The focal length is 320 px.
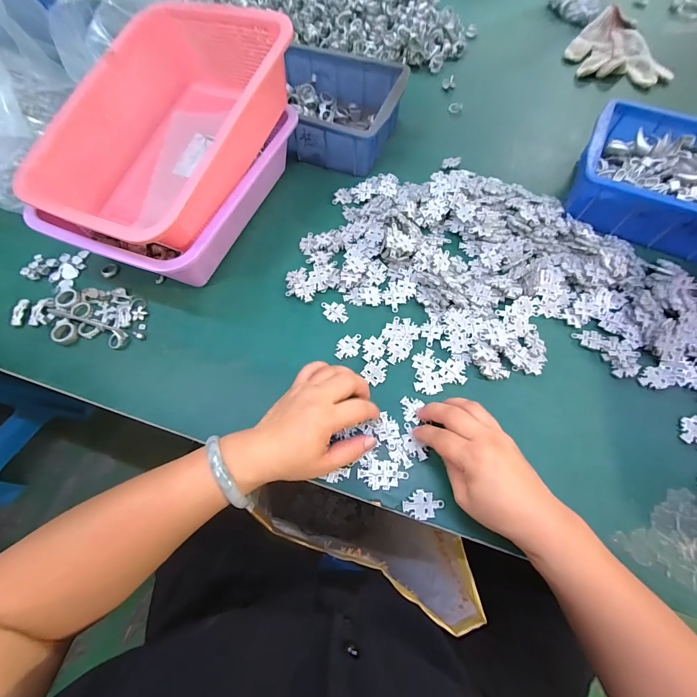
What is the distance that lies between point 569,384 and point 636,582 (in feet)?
0.591

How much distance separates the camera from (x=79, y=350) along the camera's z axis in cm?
37.6

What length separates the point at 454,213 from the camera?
1.414ft

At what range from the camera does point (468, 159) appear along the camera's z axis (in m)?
0.525

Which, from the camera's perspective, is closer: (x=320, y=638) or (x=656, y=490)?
(x=320, y=638)

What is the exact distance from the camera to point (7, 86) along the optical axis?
449 mm

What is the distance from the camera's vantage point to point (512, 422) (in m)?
0.339

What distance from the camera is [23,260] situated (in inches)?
16.88

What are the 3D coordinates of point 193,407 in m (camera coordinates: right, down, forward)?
(-0.167, 0.064, 0.346)

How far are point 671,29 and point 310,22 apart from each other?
71.0cm

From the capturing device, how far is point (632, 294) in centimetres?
38.3

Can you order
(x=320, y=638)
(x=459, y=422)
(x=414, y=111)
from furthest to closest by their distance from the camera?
(x=414, y=111) > (x=459, y=422) > (x=320, y=638)

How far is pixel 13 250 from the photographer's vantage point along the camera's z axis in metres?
0.437

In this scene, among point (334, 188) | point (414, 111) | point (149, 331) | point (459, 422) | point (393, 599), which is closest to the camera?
point (459, 422)

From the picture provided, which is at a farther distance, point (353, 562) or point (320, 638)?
point (353, 562)

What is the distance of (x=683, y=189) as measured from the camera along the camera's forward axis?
1.208 ft

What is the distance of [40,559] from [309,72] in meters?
0.696

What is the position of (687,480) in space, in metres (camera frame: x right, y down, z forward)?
(0.327, 0.128, 0.310)

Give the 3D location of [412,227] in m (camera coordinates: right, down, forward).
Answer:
(0.084, -0.160, 0.425)

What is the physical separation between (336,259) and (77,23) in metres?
0.525

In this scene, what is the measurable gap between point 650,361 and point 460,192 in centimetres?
29.8

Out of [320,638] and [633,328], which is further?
[633,328]

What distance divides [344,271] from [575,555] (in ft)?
1.131
